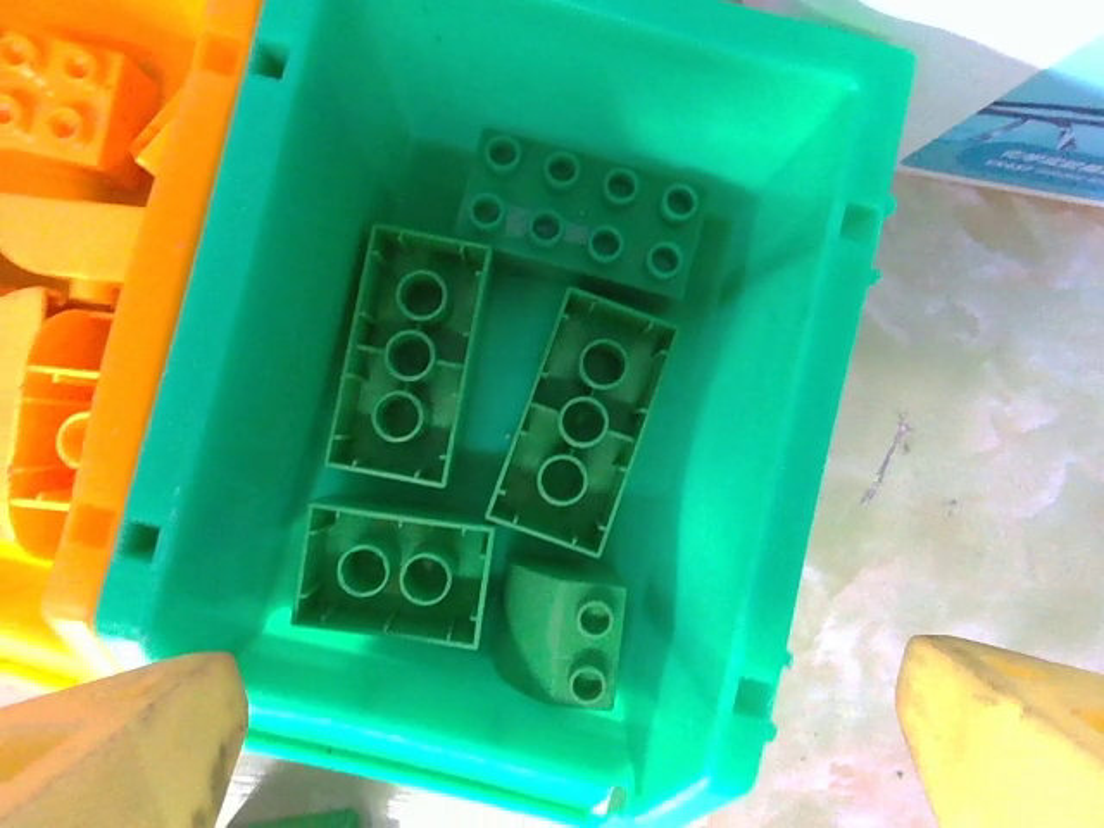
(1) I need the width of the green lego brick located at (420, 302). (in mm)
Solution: 30
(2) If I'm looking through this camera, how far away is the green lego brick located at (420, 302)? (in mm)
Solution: 177
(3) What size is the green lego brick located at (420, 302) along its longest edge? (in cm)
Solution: 6.2
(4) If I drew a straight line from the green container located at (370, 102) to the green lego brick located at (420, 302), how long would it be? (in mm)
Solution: 49
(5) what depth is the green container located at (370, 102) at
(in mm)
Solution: 157
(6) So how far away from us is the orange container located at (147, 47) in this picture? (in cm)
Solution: 17.4
